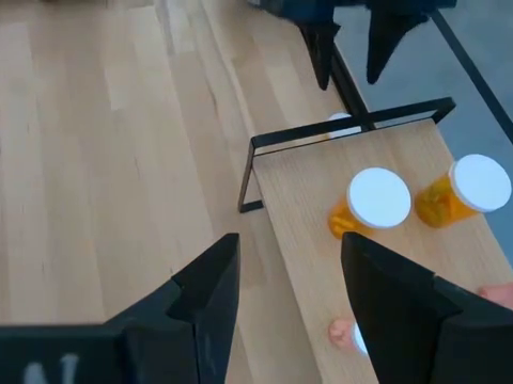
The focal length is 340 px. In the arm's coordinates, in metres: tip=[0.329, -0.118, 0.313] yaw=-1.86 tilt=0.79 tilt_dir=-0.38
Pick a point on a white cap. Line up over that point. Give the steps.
White cap: pixel (379, 202)
Going straight down, the gripper lands at: (248, 319)
Error right in the picture ≈ 0.083 m
Error up in the picture ≈ 0.066 m
Picture right, in the arm's axes = (cos(yaw), sin(yaw)) = (cos(-1.86), sin(-1.86)) = (-0.285, -0.958)
Picture up, in the arm's axes = (-sin(yaw), cos(yaw)) = (0.958, -0.285)
Move = error right × picture right + error up × picture up = 0.083 × (-0.285, -0.958) + 0.066 × (0.958, -0.285) = (0.040, -0.098) m
New position = tip + move = (0.329, -0.118) + (0.040, -0.098) = (0.369, -0.216) m
Length of the move = √(0.040² + (-0.098)²) = 0.106 m
Lined up to begin with (within 0.02 m)? 0.106 ≥ 0.02, so no
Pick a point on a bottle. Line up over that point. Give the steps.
Bottle: pixel (470, 192)
Going straight down, the gripper lands at: (248, 319)
Error right in the picture ≈ 0.157 m
Error up in the picture ≈ 0.078 m
Picture right, in the arm's axes = (cos(yaw), sin(yaw)) = (cos(-1.86), sin(-1.86)) = (-0.285, -0.958)
Picture up, in the arm's axes = (-sin(yaw), cos(yaw)) = (0.958, -0.285)
Move = error right × picture right + error up × picture up = 0.157 × (-0.285, -0.958) + 0.078 × (0.958, -0.285) = (0.030, -0.173) m
New position = tip + move = (0.329, -0.118) + (0.030, -0.173) = (0.359, -0.291) m
Length of the move = √(0.030² + (-0.173)²) = 0.176 m
Lined up to begin with (within 0.02 m)? 0.176 ≥ 0.02, so no
